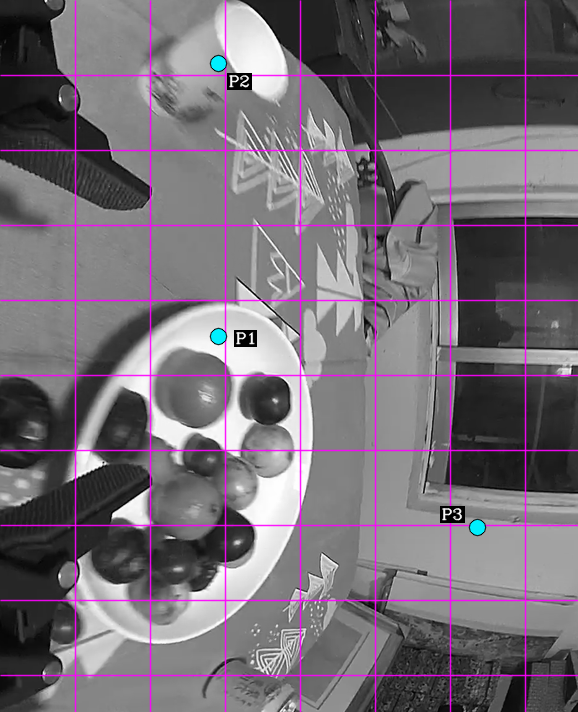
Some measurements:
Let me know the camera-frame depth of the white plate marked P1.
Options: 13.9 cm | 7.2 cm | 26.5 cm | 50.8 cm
26.5 cm
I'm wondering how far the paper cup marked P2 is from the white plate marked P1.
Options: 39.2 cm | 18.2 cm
18.2 cm
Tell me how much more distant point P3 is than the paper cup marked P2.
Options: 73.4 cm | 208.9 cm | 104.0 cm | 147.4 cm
104.0 cm
